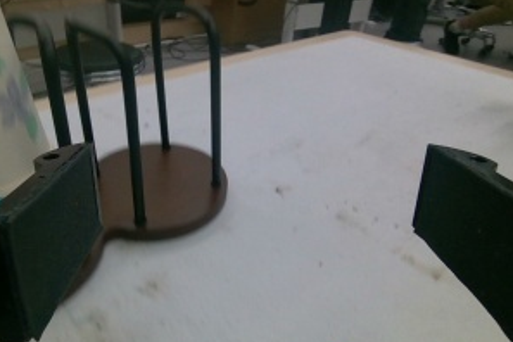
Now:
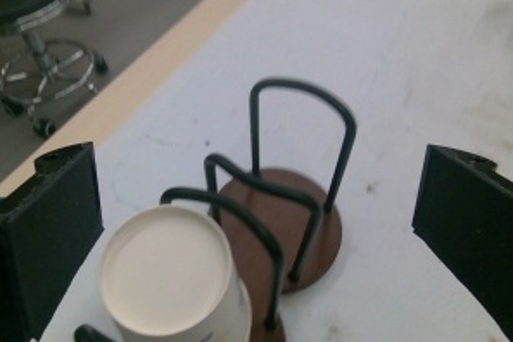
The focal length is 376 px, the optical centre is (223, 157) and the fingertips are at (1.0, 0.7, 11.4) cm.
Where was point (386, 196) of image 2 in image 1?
[292, 199]
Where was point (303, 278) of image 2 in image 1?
[149, 227]
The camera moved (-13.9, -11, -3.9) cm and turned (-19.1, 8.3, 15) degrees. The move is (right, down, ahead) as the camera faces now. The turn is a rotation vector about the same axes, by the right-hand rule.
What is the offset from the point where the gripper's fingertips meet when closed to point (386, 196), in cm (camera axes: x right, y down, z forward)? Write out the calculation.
In image 1: (292, 199)
Lens distortion: small
Corrected for the turn = (292, 199) rotated by (19.1, -8.3, -15) degrees = (230, 61)
Disparity in x = 230 − 386 = -156 px
Pixels from centre = 230 − 223 = 7 px
Depth = (focal length × move right − pixels from centre × move ahead) ÷ disparity = (376 × (-13.9) − 7 × (-3.9)) ÷ (-156) = (-5226.4 − (-27.3)) ÷ (-156) = -5199.1 ÷ (-156) = 33.3 cm
Right of the camera = (x − centre x) × depth ÷ focal length = (386 − 223) × 33.3 ÷ 376 = 14.4 cm
Down from the camera = (y − centre y) × depth ÷ focal length = (196 − 157) × 33.3 ÷ 376 = 3.5 cm
From the fingertips = (right, down, depth) − fingertips = (14.4, 3.5, 33.3) − (1.0, 0.7, 11.4) = (13.4, 2.8, 21.9) cm
Is that point where the fingertips would close? no
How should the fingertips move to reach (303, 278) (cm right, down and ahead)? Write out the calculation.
In image 1: (149, 227)
Lens distortion: small
Corrected for the turn = (149, 227) rotated by (19.1, -8.3, -15) degrees = (97, 126)
Disparity in x = 97 − 303 = -206 px
Pixels from centre = 97 − 223 = -126 px
Depth = (focal length × move right − pixels from centre × move ahead) ÷ disparity = (376 × (-13.9) − (-126) × (-3.9)) ÷ (-206) = (-5226.4 − 491.4) ÷ (-206) = -5717.8 ÷ (-206) = 27.8 cm
Right of the camera = (x − centre x) × depth ÷ focal length = (303 − 223) × 27.8 ÷ 376 = 5.9 cm
Down from the camera = (y − centre y) × depth ÷ focal length = (278 − 157) × 27.8 ÷ 376 = 8.9 cm
From the fingertips = (right, down, depth) − fingertips = (5.9, 8.9, 27.8) − (1.0, 0.7, 11.4) = (4.9, 8.2, 16.4) cm
Is that point where the fingertips would close? no
